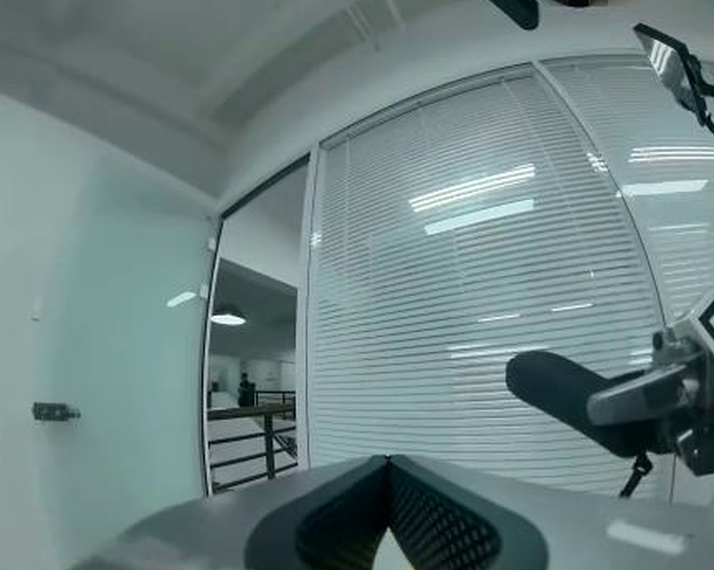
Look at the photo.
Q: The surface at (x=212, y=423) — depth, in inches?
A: 56.9 in.
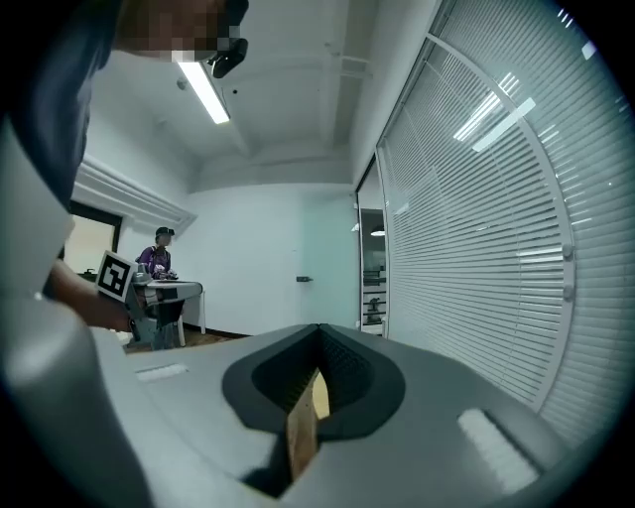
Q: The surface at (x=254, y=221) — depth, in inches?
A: 85.0 in.
